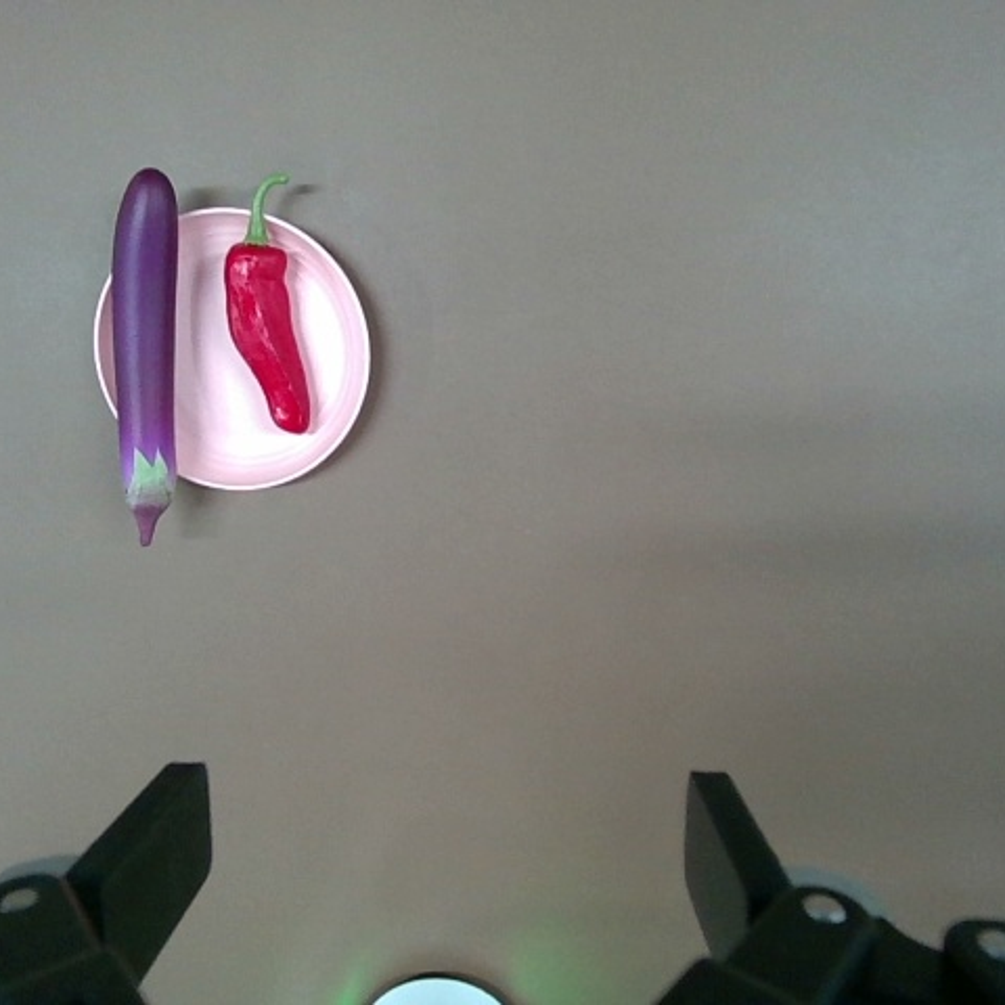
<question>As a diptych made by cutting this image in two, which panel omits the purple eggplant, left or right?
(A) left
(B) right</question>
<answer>B</answer>
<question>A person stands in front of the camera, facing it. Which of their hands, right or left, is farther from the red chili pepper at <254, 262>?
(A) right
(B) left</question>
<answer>B</answer>
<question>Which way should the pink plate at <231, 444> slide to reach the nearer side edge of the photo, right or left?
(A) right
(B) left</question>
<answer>B</answer>
